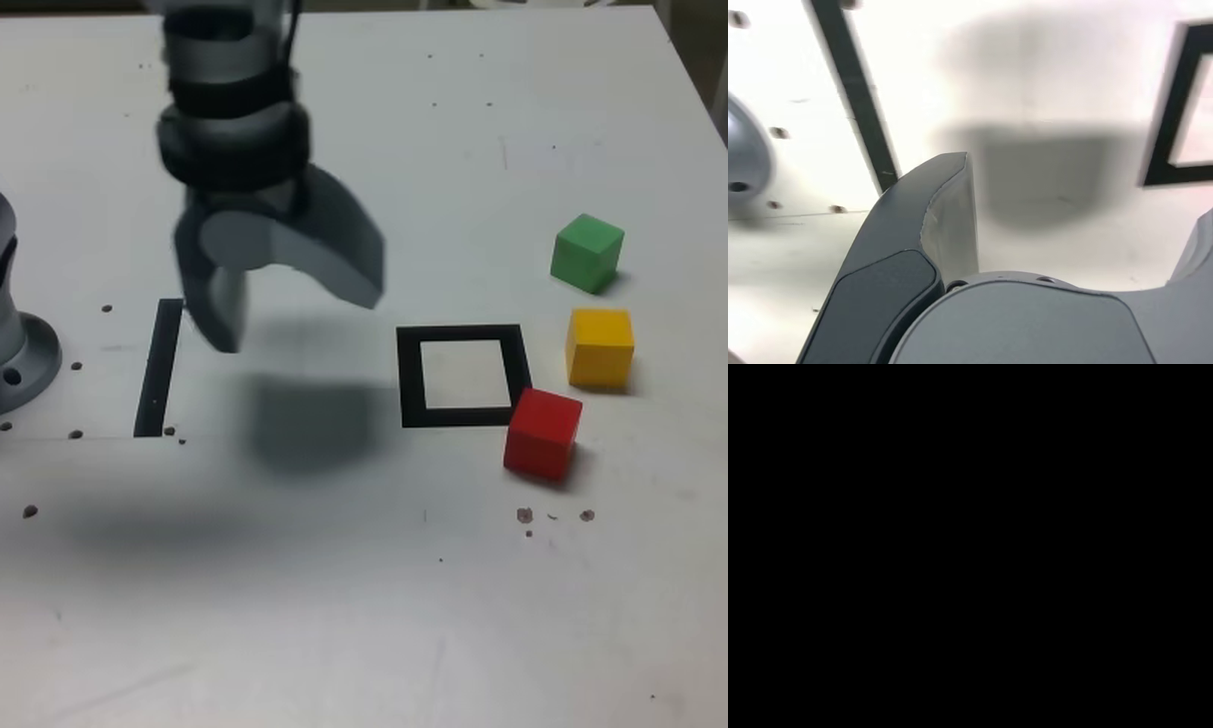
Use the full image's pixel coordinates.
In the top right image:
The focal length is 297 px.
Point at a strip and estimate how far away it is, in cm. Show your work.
Pixel: (852, 84)
Edges: (846, 96), (869, 87)
Span in pixels = sqrt((869 - 846)**2 + (96 - 87)**2) = 25 px
Actual span ~ 1.6 cm
Depth = focal length * actual span / span in pixels = 297 * 1.6 / 25 = 19.0 cm
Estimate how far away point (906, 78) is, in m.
0.172
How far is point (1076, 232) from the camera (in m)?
0.239
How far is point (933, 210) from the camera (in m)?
0.089
